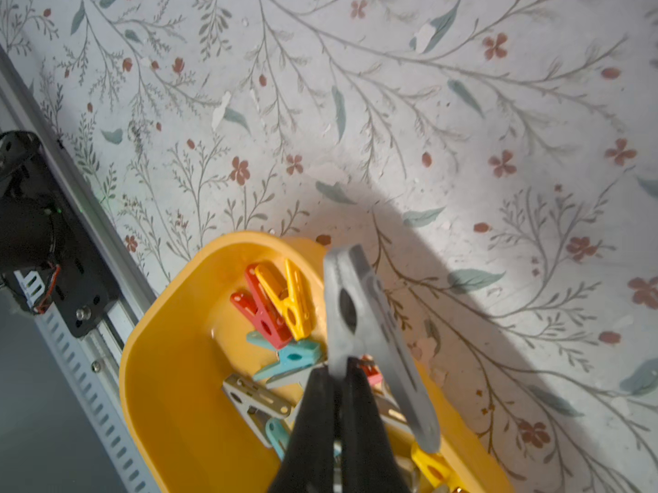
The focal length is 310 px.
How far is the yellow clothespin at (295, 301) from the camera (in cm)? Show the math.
Physical size: about 4.9 cm
Edges: (274, 267), (312, 329)
Size in the image = sqrt((312 - 274)^2 + (329 - 267)^2) = 73 px
Distance from the camera = focal length * physical size / size in the image = 310 * 4.9 / 73 = 20.8 cm
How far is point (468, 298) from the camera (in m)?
0.188
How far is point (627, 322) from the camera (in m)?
0.163
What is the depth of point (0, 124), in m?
0.327
